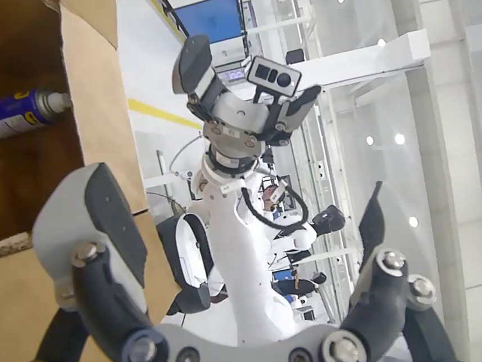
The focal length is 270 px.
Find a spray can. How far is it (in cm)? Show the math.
Position in the image: (14, 112)
Edges: (16, 94), (29, 132)
Apparent size = √((29 − 16)² + (132 − 94)²) = 40 px
Real size ≈ 4.4 cm
Distance from the camera = focal length × real size ÷ apparent size = 270 × 4.4 ÷ 40 = 29.7 cm
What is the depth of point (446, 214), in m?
6.26
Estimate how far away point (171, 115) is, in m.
3.29
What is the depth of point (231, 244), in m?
0.39
